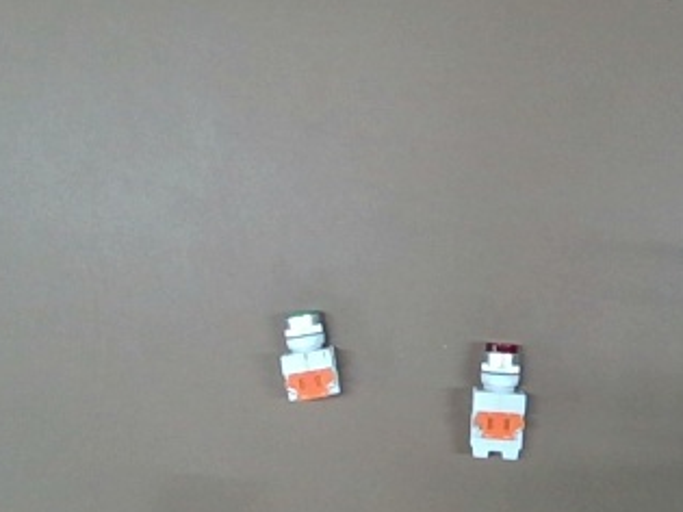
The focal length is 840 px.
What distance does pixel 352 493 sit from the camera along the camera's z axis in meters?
0.631

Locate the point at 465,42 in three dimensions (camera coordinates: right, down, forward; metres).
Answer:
(0.094, -0.161, 0.631)

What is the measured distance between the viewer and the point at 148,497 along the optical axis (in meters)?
0.644

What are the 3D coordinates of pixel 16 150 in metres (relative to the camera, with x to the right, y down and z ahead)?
(-0.247, -0.080, 0.659)

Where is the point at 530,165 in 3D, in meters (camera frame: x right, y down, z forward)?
(0.142, -0.068, 0.624)

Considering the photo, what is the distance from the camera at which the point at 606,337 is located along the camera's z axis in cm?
61.7

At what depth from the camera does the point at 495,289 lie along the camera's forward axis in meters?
0.625

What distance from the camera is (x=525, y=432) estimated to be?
620 mm

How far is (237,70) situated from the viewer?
0.645m

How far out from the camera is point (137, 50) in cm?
65.2

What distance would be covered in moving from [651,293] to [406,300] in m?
0.184

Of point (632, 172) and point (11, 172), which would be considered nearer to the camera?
point (632, 172)

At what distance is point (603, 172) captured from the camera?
2.032 feet

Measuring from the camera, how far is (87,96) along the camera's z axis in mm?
655

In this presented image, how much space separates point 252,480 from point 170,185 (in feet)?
0.759

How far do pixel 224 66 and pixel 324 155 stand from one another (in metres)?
0.102

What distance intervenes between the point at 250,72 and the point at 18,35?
0.181 meters

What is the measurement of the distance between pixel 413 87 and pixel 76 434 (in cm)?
36.6

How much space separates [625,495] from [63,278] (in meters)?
0.454

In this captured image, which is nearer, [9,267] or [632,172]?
[632,172]

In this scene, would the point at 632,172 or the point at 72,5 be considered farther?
the point at 72,5
